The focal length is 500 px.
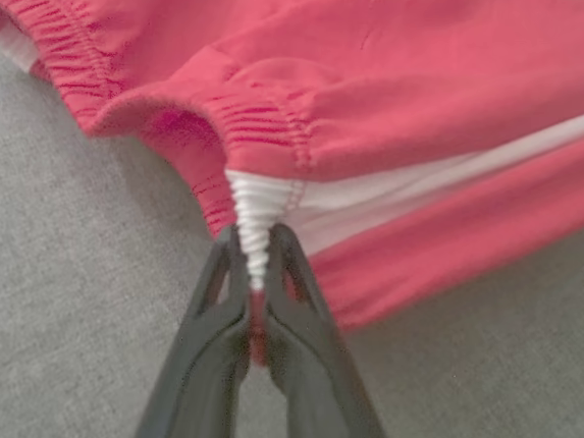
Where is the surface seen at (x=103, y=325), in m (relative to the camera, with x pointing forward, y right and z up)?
(0.146, -0.055, -0.031)

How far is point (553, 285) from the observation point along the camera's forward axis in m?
0.189

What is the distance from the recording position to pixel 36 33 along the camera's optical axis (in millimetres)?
153

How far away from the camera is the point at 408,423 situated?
155mm

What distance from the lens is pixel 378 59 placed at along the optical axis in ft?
0.665

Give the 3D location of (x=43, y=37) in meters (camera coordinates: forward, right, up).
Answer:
(0.153, -0.082, 0.060)

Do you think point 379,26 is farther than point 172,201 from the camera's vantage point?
Yes

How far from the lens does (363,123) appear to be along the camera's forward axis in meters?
0.126

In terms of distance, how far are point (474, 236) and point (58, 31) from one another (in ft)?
0.474

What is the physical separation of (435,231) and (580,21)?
172mm

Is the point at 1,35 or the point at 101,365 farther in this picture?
the point at 1,35

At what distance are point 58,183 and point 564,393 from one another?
18.1cm

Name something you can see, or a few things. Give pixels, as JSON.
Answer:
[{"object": "waistband", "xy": [259, 210]}]

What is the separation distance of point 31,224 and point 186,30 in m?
0.094

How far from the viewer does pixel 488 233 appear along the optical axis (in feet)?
0.466

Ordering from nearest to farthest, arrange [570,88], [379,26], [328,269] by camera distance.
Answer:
[328,269] < [570,88] < [379,26]

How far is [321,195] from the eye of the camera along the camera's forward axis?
116 mm

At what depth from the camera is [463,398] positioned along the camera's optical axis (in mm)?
163
